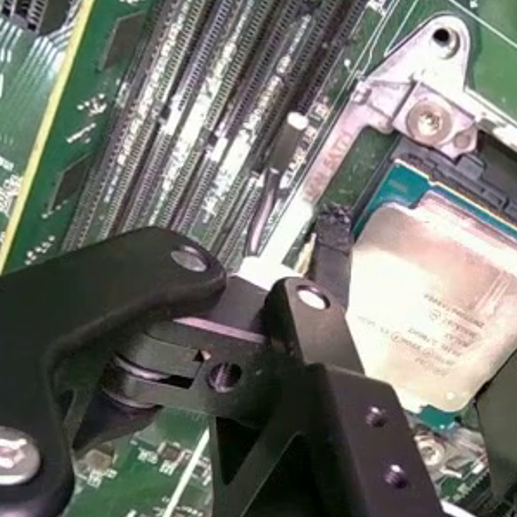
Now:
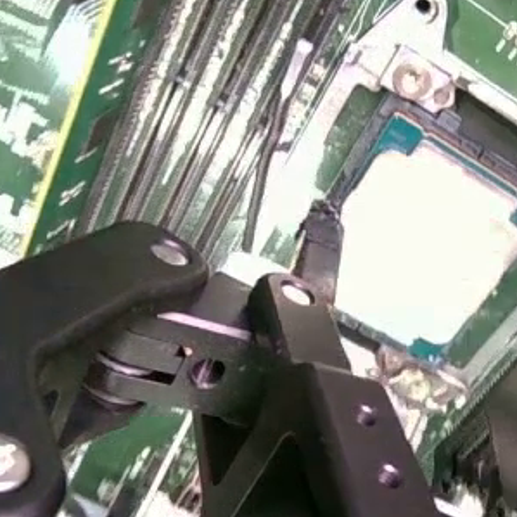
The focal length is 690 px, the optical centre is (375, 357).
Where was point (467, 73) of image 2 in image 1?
[492, 114]
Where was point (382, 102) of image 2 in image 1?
[394, 146]
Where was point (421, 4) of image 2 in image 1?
[439, 36]
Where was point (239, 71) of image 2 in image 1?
[231, 111]
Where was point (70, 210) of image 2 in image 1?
hidden
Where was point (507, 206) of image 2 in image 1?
out of view
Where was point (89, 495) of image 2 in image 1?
out of view
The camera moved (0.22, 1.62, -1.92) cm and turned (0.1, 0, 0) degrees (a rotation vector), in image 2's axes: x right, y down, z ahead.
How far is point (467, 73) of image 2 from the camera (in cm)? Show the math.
Match in image 1: (492, 114)
Lens distortion: small
With the camera's turn undone = (492, 114) rotated by (-0.1, 0, 0) degrees = (492, 115)
Disparity in y = 115 - 73 = 42 px
Pixels from centre = 115 - 357 = -242 px
Depth = (focal length * move down - pixels from centre * move ahead) / disparity = (690 * 1.62 - (-242) * (-1.92)) / 42 = (1117.8 - 464.64) / 42 = 653.16 / 42 = 15.6 cm
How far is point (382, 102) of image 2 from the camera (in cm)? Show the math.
Match in image 1: (394, 146)
Lens distortion: small
With the camera's turn undone = (394, 146) rotated by (-0.1, 0, 0) degrees = (394, 147)
Disparity in y = 147 - 102 = 45 px
Pixels from centre = 147 - 357 = -210 px
Depth = (focal length * move down - pixels from centre * move ahead) / disparity = (690 * 1.62 - (-210) * (-1.92)) / 45 = (1117.8 - 403.2) / 45 = 714.6 / 45 = 15.9 cm
